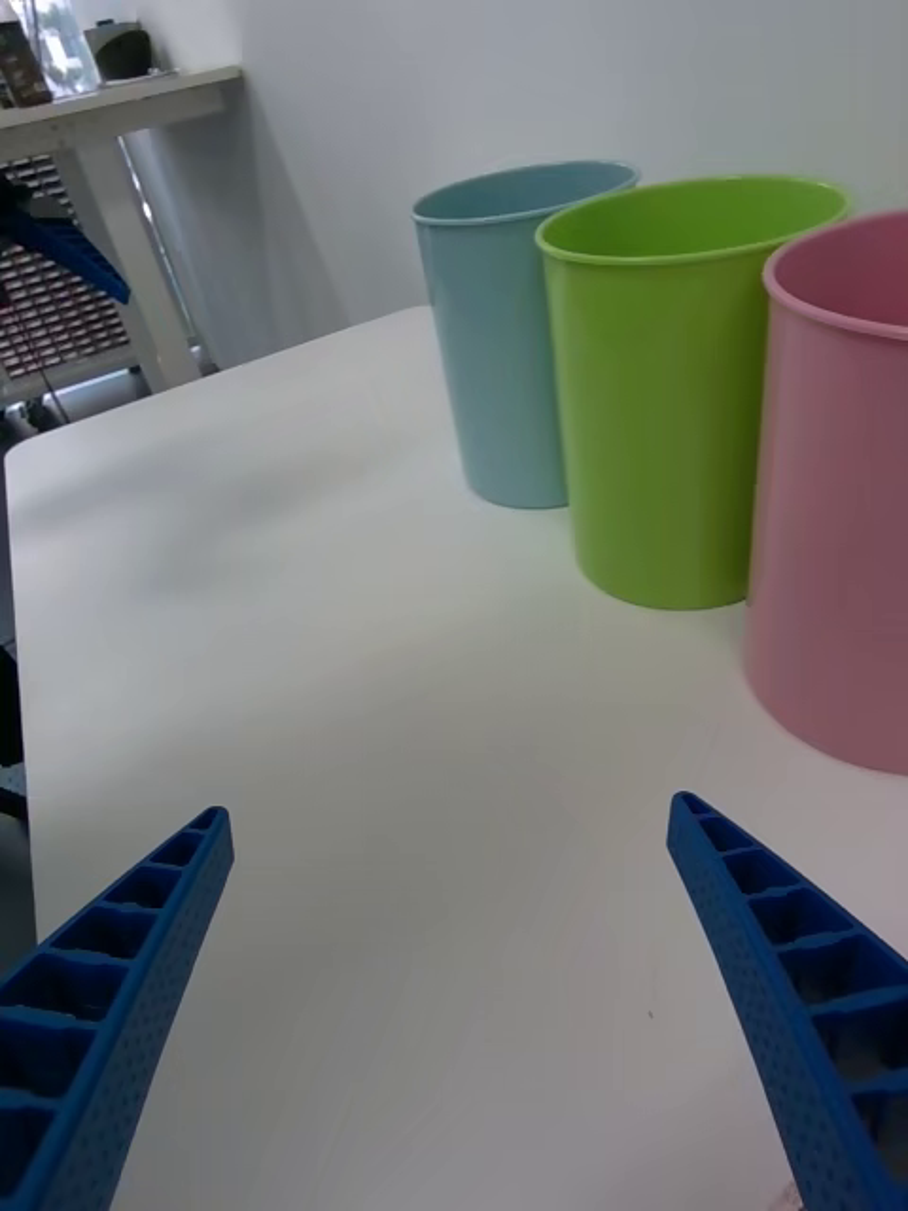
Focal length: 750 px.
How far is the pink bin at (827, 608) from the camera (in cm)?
36.0
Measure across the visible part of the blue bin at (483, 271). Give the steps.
Physical size ≈ 23.7 cm
Opposite edges: (465, 469), (531, 168)
Size in pixels = sqrt((531 - 465)^2 + (469 - 168)^2) = 308 px
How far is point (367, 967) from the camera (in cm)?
33.3
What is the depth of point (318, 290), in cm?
155.2
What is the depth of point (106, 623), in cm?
57.7
